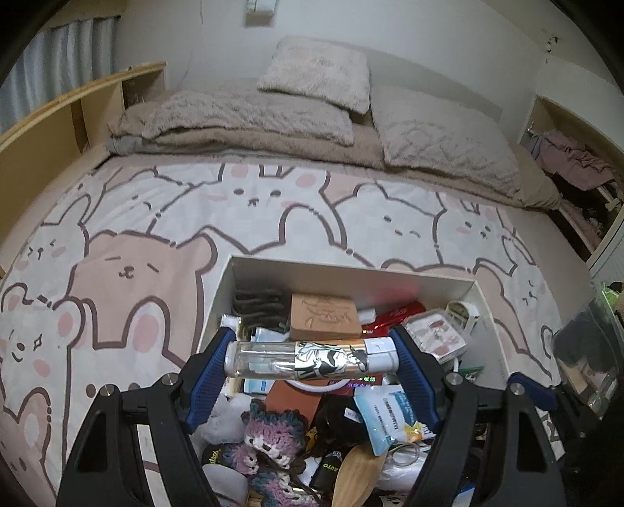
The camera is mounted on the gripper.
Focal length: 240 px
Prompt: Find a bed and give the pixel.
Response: (272, 218)

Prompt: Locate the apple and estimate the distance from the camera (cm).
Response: apple not visible

